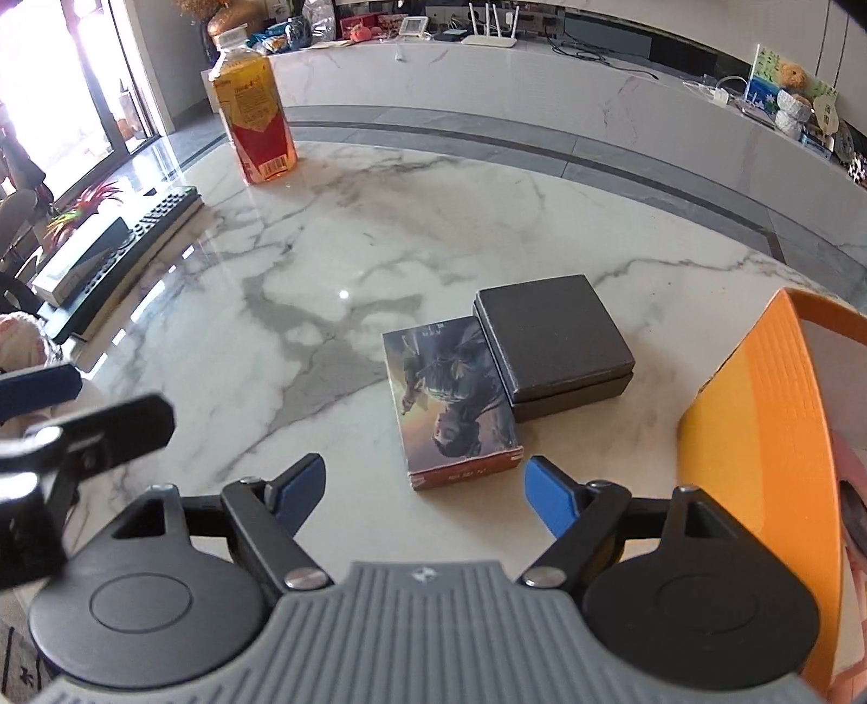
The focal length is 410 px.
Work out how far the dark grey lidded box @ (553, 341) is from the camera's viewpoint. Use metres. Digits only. 0.201
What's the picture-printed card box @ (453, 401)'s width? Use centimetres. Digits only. 5.3
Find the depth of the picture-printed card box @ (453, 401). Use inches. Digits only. 7.8
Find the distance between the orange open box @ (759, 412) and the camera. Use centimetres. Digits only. 12.0
